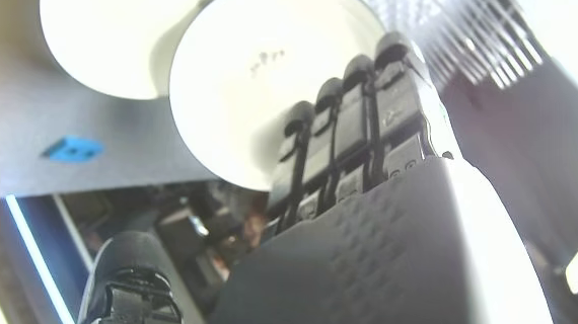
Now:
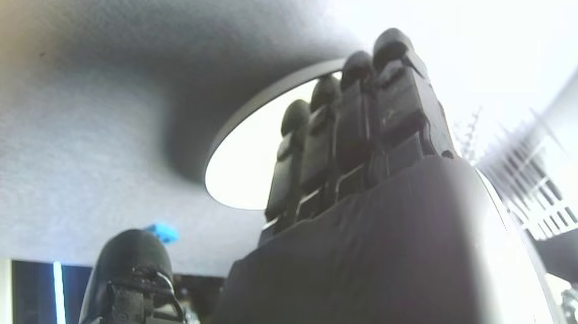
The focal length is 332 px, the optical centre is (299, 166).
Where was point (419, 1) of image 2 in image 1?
out of view
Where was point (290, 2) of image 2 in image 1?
out of view
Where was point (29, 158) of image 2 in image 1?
out of view
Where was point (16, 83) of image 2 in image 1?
out of view
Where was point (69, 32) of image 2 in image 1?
out of view
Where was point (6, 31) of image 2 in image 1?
out of view
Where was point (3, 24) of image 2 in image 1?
out of view
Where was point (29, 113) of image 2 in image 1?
out of view
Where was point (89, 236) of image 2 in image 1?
out of view
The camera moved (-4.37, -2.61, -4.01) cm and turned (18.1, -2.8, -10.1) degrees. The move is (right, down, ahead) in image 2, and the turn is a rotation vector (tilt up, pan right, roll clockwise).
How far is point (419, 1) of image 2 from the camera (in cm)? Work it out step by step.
Same point in image 1: out of view, so can't triangulate
Estimated depth ≈ 21.3 cm
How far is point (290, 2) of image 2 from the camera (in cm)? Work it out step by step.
Same point in image 1: out of view, so can't triangulate
Estimated depth ≈ 17.4 cm
